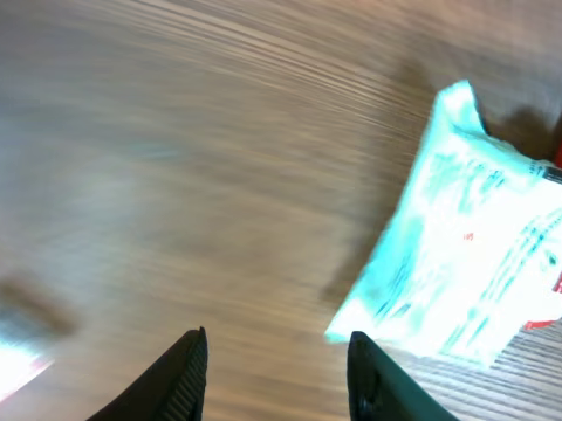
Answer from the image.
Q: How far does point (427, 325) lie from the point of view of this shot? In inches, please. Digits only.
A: 6.9
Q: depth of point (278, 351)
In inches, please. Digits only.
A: 8.6
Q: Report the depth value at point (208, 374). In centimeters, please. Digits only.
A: 23.2
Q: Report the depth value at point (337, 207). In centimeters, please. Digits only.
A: 17.1
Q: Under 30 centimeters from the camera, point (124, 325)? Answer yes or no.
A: yes
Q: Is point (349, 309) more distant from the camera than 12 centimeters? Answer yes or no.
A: yes
